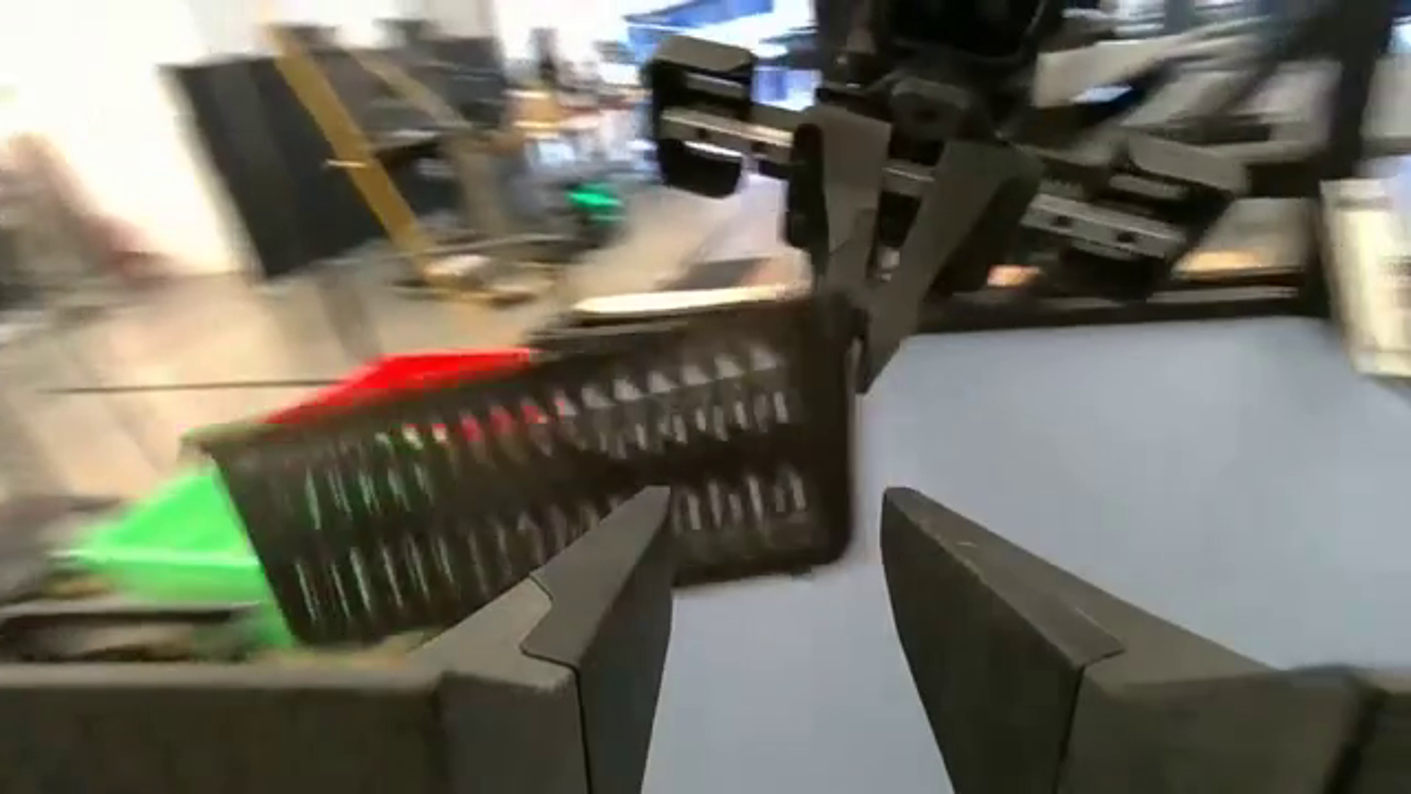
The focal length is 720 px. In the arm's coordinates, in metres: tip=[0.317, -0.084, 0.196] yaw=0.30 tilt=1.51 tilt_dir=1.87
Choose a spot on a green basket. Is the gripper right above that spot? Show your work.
Green basket: pixel (148, 550)
Going straight down, the gripper lands: below the picture
Error right in the picture ≈ -0.330 m
Error up in the picture ≈ 0.223 m
Picture right, in the arm's axes = (cos(yaw), sin(yaw)) = (cos(0.30), sin(0.30)) = (0.955, 0.296)
Picture up, in the arm's axes = (-sin(yaw), cos(yaw)) = (-0.296, 0.955)
Move = error right × picture right + error up × picture up = -0.330 × (0.955, 0.296) + 0.223 × (-0.296, 0.955) = (-0.381, 0.115) m
Goal = tip + move = (0.317, -0.084) + (-0.381, 0.115) = (-0.064, 0.031) m
Length of the move = √((-0.381)² + 0.115²) = 0.398 m
Lined up (within 0.02 m)? 0.398 ≥ 0.02, so no
